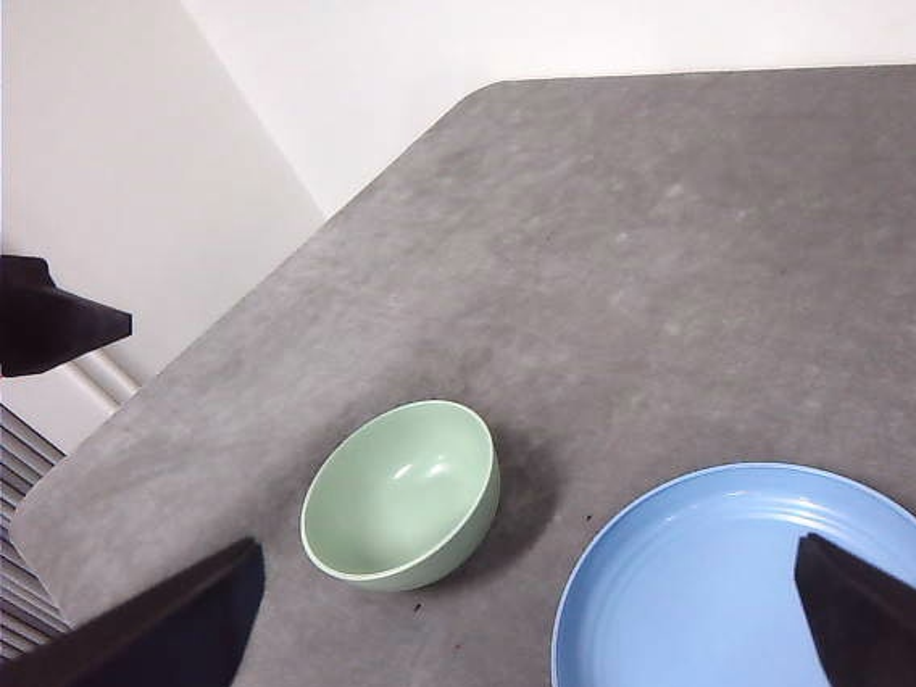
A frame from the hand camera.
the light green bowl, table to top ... 5 centimetres
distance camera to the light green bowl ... 53 centimetres
